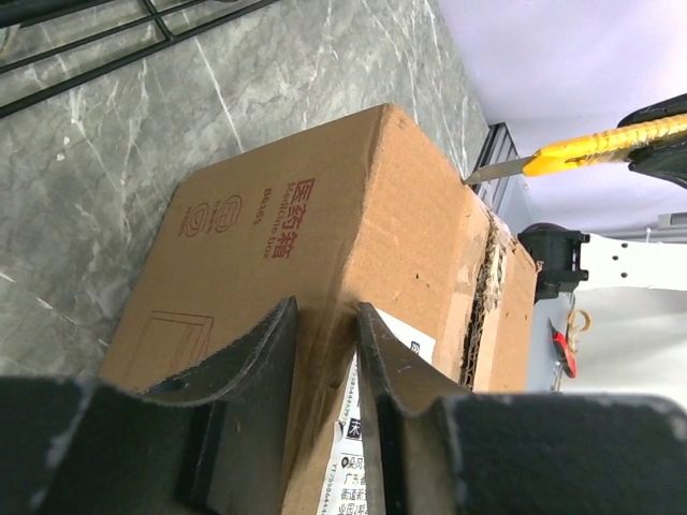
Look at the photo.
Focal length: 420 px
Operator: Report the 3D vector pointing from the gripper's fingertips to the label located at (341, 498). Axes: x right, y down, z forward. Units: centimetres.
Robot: 0.6, 6.2, -0.9
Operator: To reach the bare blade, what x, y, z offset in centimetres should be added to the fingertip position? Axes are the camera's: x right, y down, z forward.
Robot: 8.2, -6.1, 5.4
